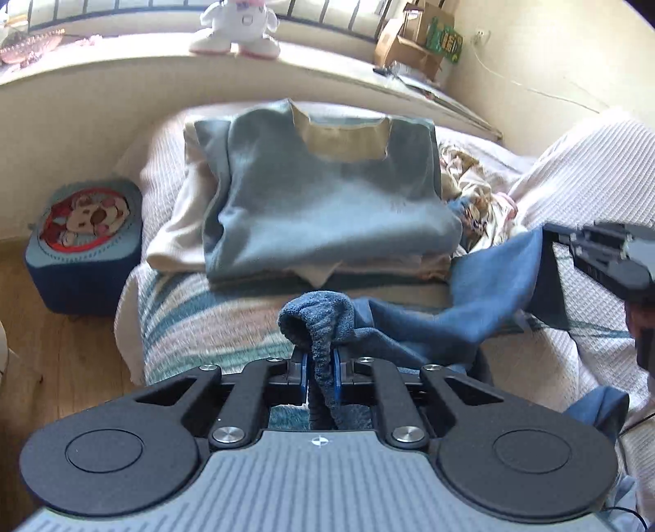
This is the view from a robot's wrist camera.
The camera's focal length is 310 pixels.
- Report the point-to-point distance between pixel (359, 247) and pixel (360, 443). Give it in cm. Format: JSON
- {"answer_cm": 24.1}
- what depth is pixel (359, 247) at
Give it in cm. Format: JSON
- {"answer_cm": 28.7}
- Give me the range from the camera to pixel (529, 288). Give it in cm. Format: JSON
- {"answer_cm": 24.4}
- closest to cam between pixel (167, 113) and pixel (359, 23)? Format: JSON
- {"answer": "pixel (167, 113)"}
